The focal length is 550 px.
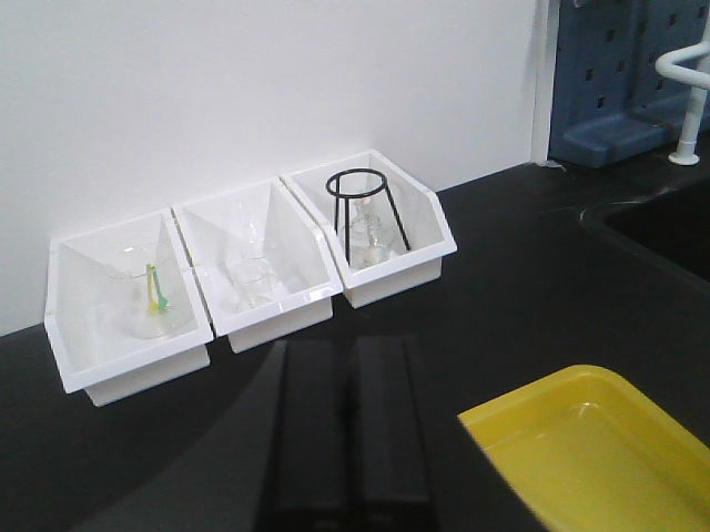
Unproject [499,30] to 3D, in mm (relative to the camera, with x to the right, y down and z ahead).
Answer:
(241, -329, 850)

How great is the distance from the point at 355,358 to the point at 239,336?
1.849 feet

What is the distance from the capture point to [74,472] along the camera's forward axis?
1.803 ft

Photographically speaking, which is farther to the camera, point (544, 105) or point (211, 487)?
point (544, 105)

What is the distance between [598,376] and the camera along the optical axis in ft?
1.75

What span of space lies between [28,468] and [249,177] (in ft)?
1.44

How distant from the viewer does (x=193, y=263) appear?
63.8 cm

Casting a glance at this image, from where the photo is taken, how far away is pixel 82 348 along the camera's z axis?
622 mm

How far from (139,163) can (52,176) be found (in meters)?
0.10

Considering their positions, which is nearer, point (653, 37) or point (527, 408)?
point (527, 408)

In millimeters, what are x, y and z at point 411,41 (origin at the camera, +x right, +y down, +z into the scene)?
(98, -293, 798)

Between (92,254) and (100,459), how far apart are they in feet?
0.94

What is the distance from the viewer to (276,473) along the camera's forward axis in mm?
78

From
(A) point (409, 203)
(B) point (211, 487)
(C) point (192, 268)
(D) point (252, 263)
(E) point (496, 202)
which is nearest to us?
(B) point (211, 487)

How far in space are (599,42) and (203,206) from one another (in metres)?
0.69

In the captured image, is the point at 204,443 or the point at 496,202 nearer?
the point at 204,443

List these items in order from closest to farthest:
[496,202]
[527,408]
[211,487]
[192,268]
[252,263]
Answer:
[211,487] → [527,408] → [192,268] → [252,263] → [496,202]

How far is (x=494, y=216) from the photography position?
857 mm

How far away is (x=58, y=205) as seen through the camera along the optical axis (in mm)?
704

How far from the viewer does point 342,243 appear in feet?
2.39

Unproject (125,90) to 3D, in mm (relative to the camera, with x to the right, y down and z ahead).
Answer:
(-266, -187, 673)

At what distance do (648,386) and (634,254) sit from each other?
0.24m

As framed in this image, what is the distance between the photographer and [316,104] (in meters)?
0.79
